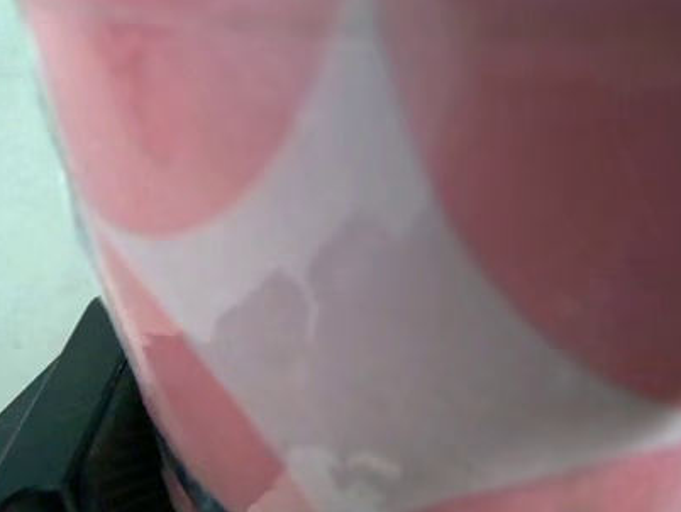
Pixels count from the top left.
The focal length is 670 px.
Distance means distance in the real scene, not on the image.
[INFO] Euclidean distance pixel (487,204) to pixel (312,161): 1.5 cm
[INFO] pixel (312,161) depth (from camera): 5.5 cm
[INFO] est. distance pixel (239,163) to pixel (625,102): 3.3 cm
